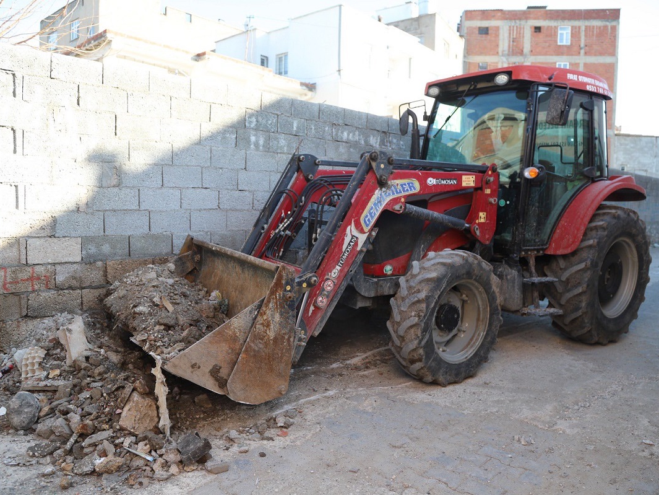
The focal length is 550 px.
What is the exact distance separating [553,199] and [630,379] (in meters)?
1.78

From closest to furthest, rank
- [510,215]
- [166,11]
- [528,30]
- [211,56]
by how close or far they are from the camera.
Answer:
[510,215], [211,56], [166,11], [528,30]

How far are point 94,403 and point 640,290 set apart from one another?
5.59 meters

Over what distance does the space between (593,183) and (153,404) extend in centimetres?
473

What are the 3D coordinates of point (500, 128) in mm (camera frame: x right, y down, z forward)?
(1633, -1137, 5315)

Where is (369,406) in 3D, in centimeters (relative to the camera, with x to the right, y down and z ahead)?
(29, 115, 400)

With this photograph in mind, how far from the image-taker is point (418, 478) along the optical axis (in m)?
3.08

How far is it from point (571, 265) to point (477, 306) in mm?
1301

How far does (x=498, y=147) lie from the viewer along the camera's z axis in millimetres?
5342

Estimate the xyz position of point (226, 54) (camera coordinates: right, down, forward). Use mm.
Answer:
(-5456, -10191, 29205)

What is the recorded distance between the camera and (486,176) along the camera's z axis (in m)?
5.05

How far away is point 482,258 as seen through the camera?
5.18 meters

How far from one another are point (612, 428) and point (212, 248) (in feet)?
11.1

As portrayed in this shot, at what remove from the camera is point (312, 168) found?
5.08 meters

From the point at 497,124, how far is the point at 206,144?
2.89 metres

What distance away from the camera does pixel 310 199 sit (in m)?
4.99

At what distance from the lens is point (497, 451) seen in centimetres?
340

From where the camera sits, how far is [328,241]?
398cm

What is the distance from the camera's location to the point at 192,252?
5.21 meters

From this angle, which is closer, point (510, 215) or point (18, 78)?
point (18, 78)

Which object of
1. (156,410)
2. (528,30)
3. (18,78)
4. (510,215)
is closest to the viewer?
(156,410)

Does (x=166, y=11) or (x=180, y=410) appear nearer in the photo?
(x=180, y=410)

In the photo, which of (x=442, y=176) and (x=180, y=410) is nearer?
(x=180, y=410)
